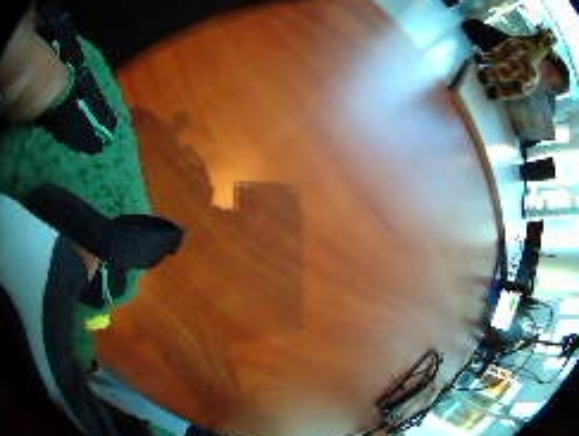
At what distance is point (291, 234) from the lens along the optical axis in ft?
0.452

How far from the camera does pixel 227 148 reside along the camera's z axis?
0.393 feet

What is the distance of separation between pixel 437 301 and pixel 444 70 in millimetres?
403

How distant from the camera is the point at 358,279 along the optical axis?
0.158 metres

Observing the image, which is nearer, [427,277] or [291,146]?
[291,146]

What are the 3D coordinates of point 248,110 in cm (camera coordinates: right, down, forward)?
(-3.2, -8.1, 12.0)

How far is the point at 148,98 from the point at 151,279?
14.0 cm

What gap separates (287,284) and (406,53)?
0.330 m

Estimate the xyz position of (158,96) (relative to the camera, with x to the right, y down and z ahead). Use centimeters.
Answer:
(-10.5, -9.0, 10.0)

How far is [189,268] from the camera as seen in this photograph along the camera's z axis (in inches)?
4.75

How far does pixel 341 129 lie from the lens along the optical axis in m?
0.140

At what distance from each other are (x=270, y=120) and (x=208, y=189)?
0.229ft

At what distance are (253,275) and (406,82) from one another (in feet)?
0.894

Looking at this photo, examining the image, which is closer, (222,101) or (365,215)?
(222,101)

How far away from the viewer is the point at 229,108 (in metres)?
0.116

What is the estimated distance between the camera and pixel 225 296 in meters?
0.129

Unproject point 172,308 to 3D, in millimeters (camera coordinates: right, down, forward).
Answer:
(-90, 74, 119)

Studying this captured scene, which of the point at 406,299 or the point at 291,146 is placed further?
the point at 406,299

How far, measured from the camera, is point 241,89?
0.116m

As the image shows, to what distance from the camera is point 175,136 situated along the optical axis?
109mm

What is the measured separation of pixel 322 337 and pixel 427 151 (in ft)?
0.770
